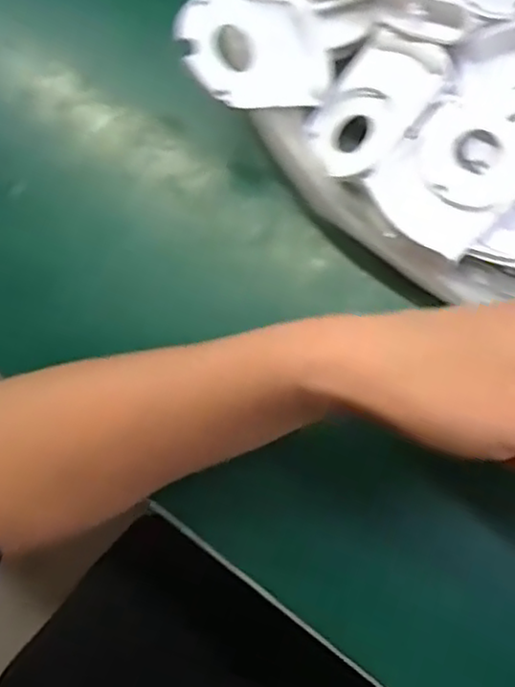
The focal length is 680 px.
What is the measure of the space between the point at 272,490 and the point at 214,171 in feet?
0.56

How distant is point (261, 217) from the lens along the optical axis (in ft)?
1.17

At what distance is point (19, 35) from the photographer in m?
0.44

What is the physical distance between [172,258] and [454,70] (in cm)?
17.2

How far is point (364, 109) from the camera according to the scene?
34.0cm

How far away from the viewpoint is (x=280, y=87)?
1.099 feet

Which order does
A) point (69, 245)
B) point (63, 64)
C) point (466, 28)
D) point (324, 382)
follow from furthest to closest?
point (63, 64) > point (69, 245) > point (466, 28) > point (324, 382)

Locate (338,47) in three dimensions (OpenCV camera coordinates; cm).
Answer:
(4.3, -16.0, 35.0)

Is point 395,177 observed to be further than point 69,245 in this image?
No

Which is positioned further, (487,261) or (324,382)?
(487,261)

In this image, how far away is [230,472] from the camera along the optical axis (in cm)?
32.6

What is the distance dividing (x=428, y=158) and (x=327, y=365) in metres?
0.14

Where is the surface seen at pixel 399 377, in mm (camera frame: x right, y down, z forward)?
(50, 11, 233)

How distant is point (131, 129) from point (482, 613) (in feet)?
0.99

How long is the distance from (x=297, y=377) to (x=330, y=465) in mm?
99

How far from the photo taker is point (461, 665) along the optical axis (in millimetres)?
312

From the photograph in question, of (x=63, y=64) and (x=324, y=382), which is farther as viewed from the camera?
(x=63, y=64)

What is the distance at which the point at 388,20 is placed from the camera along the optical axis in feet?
1.11

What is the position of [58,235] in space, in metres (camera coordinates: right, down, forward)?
(-0.104, -0.059, 0.374)

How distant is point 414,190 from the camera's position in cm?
31.5

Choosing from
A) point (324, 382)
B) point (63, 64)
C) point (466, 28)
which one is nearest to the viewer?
point (324, 382)

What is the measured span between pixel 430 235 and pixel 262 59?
12.2 centimetres

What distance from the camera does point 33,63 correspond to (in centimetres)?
43.9
